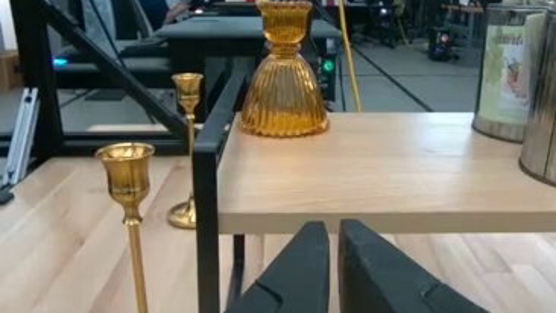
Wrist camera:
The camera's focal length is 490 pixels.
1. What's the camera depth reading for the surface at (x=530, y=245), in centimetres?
roughly 49.6cm
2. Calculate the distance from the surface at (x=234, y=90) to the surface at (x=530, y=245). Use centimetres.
roughly 35.4cm
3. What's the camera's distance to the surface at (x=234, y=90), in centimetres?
roughly 34.1cm
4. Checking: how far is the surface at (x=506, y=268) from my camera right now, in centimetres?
roughly 45.8cm
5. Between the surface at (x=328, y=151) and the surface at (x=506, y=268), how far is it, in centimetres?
roughly 25.2cm
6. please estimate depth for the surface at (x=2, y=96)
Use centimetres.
roughly 316.2cm
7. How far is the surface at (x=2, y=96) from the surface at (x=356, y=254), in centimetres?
roughly 357.0cm
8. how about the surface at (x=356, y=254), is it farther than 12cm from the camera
no
